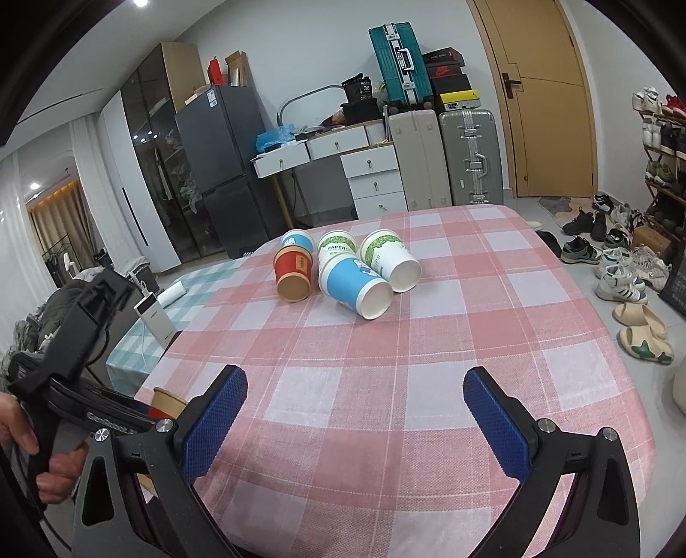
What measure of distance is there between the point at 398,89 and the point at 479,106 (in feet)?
1.761

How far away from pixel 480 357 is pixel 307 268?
295mm

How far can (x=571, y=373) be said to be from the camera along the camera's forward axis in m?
0.186

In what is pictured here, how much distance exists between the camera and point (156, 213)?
82.75 inches

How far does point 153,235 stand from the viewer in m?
2.277

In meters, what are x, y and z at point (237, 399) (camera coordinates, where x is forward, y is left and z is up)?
(0.100, 0.050, -0.045)

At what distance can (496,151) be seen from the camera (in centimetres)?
125.6

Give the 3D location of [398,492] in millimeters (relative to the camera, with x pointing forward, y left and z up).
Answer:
(160, -34, -151)

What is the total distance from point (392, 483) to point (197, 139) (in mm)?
2300

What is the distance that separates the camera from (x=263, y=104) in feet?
5.698

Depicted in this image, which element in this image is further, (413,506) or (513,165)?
(513,165)

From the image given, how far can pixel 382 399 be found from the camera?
238mm

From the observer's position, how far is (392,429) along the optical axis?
0.685ft

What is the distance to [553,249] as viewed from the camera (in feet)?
3.517

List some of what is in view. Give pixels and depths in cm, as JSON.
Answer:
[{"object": "pink plaid tablecloth", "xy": [429, 344], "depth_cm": 28.1}]

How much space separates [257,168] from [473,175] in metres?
1.515

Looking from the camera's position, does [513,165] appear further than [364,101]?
Yes

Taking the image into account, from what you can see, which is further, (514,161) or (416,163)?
(514,161)
